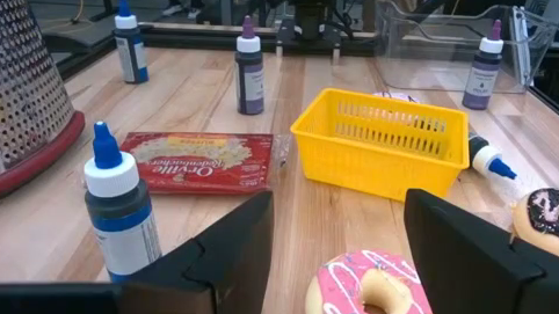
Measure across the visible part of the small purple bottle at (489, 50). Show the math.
Actual size ≈ 12.1 cm
Edge pixels: (473, 108), (499, 20)
Size in pixels = √((499 − 473)² + (108 − 20)²) = 92 px
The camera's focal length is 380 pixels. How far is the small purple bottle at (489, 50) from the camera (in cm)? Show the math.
Depth = focal length × actual size ÷ size in pixels = 380 × 12.1 ÷ 92 = 50.0 cm
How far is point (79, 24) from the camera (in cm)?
398.1
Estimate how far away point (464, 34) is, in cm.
59.9
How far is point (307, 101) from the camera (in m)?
0.53
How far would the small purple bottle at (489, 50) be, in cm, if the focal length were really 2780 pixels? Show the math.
Depth = focal length × actual size ÷ size in pixels = 2780 × 12.1 ÷ 92 = 365.6 cm
